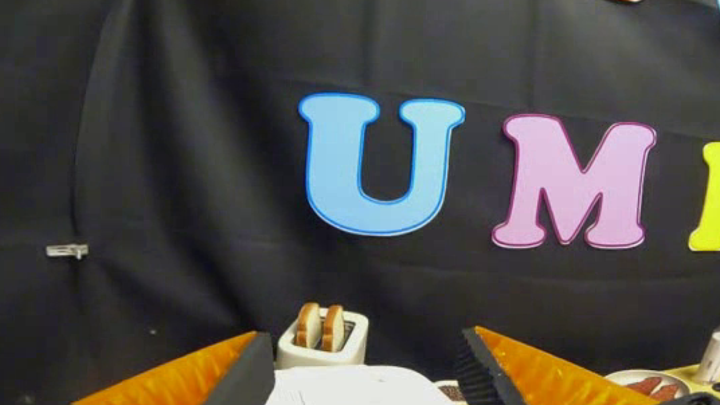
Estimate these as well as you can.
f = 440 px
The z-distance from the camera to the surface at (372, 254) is 84.2 cm.
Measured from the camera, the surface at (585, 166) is 77.5 cm away.
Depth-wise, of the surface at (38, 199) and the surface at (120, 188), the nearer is the surface at (38, 199).
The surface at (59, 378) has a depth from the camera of 71.3 cm.
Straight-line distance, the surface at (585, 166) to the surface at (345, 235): 50.4 cm.
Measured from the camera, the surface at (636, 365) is 73.6 cm away.
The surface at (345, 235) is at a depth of 84.7 cm.
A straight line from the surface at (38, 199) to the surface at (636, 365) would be 130.9 cm long.
